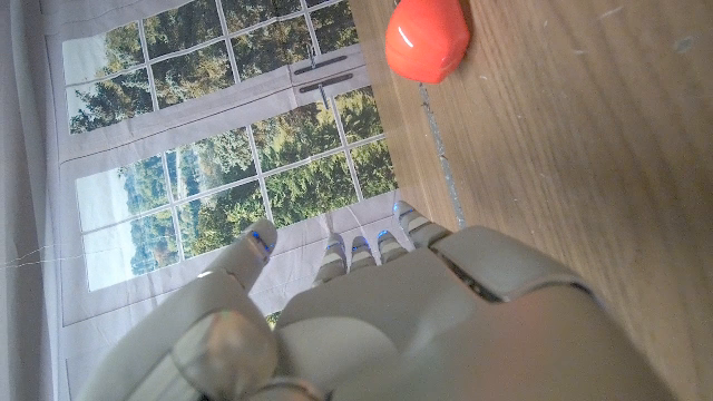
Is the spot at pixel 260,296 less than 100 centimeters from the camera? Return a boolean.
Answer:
True
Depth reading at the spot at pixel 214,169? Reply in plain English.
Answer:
54.7 centimeters, roughly.
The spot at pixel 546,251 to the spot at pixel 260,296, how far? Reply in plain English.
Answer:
48.9 centimeters or so.
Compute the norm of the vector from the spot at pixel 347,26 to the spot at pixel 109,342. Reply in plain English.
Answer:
Straight line: 79.6 centimeters.
